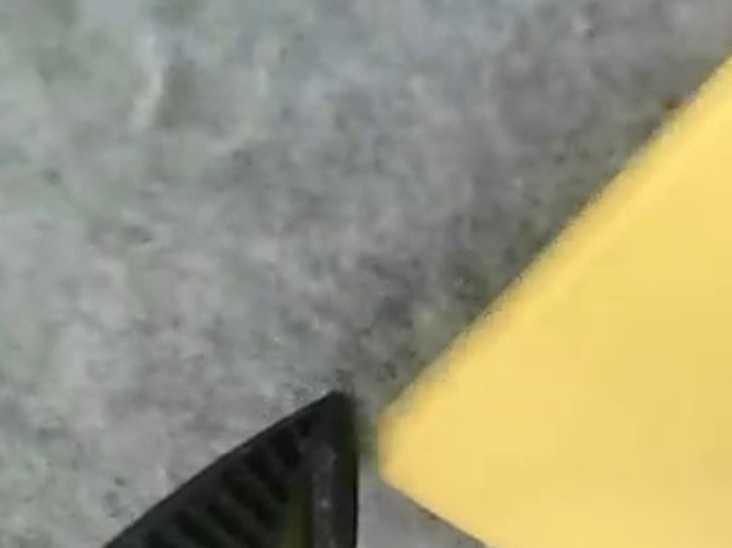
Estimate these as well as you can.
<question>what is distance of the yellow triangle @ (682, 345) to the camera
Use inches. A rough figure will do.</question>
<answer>4 in</answer>
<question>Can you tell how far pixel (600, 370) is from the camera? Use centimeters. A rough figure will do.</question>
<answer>10 cm</answer>
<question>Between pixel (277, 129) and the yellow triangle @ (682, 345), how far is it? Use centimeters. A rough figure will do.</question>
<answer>5 cm</answer>
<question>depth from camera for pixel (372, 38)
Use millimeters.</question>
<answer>97 mm</answer>
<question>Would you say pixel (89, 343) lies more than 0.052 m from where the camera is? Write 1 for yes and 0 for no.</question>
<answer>1</answer>
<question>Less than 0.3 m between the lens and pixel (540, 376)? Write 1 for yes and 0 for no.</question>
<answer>1</answer>
